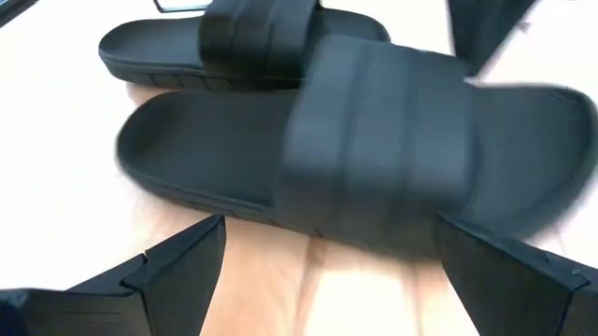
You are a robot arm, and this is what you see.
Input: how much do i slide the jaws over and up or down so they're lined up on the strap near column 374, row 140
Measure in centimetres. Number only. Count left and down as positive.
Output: [-2.0, -2.5]
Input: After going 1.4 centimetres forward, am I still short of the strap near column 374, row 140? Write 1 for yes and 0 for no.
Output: 1
